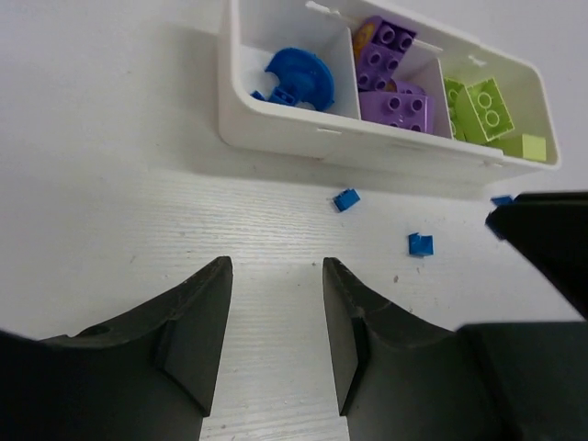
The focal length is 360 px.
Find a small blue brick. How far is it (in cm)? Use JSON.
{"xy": [347, 197], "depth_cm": 25.4}
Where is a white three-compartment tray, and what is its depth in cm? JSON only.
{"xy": [258, 28], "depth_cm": 23.4}
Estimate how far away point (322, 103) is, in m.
0.245
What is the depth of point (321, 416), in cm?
21.7
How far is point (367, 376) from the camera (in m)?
0.071
